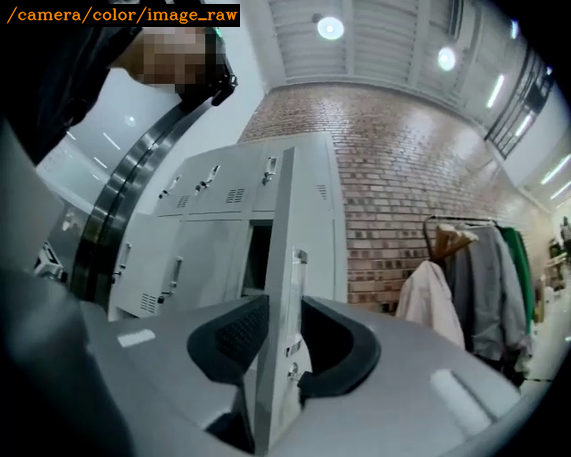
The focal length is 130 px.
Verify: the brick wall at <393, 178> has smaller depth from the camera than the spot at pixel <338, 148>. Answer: yes
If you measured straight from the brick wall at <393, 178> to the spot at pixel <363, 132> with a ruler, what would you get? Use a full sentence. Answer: A straight line from the brick wall at <393, 178> to the spot at pixel <363, 132> would be 76.1 cm long.
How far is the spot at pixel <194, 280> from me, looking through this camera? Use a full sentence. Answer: The camera is separated from the spot at pixel <194, 280> by 36.7 cm.
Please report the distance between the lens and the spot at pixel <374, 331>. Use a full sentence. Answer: The distance from the camera to the spot at pixel <374, 331> is 4.7 cm.
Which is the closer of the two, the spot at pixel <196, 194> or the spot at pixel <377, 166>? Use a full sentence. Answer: Out of the spot at pixel <196, 194> and the spot at pixel <377, 166>, closest to the camera is the spot at pixel <196, 194>.
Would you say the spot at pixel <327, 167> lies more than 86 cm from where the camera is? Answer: no
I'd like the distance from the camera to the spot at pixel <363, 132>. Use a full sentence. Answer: From where the picture was taken, the spot at pixel <363, 132> is about 124.7 cm away.
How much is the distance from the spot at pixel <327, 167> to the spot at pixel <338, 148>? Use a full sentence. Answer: The segment joining the spot at pixel <327, 167> and the spot at pixel <338, 148> has a length of 94.8 cm.
